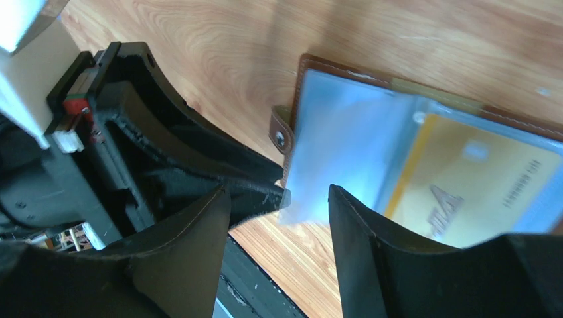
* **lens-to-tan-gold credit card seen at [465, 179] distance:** 0.137 metres
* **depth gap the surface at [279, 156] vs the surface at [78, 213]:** 0.096 metres
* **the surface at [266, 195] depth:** 0.169 metres
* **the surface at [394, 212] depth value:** 0.166 metres
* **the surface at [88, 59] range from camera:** 0.131 metres
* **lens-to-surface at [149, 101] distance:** 0.149 metres
